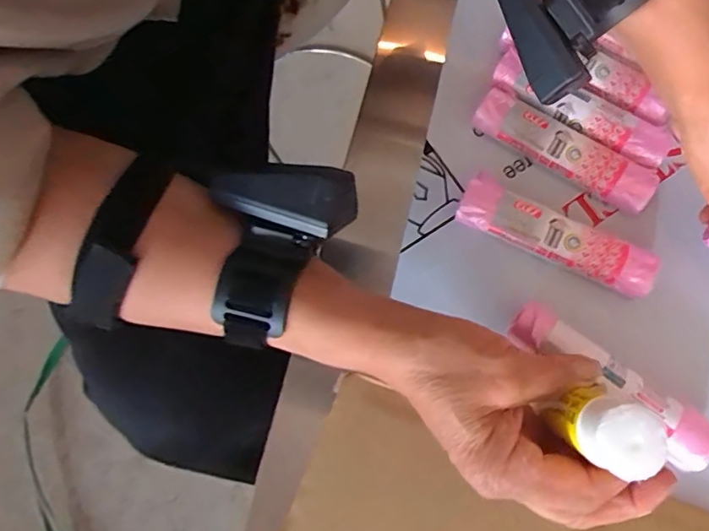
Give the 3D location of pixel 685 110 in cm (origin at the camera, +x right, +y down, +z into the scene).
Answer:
(15.5, -7.2, 22.0)

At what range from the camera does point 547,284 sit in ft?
1.059

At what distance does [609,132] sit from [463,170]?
9.6 cm

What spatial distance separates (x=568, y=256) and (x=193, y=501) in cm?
67.1

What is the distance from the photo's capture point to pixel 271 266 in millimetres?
260

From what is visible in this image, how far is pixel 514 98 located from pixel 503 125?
0.021 m

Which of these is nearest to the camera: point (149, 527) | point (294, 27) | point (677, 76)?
point (677, 76)

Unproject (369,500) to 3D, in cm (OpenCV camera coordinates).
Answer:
(1.1, 12.9, 30.1)

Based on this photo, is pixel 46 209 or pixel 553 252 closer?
pixel 46 209

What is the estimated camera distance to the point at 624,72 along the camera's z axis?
310 mm

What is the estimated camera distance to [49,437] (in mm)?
785

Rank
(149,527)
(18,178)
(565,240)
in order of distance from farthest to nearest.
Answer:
(149,527), (565,240), (18,178)

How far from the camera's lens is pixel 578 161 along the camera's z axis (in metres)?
0.305

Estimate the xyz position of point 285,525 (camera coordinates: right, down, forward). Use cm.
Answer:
(-3.5, 14.2, 30.8)

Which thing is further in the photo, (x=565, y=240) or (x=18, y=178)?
(x=565, y=240)

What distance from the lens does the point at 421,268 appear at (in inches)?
13.24

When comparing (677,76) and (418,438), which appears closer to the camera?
(677,76)

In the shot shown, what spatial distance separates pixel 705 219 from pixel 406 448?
21.9 centimetres

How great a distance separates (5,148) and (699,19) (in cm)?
30.1

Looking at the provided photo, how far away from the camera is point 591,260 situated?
11.42 inches

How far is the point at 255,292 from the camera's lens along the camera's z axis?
254mm

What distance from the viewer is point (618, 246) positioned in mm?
289

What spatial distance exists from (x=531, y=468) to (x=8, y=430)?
0.747m
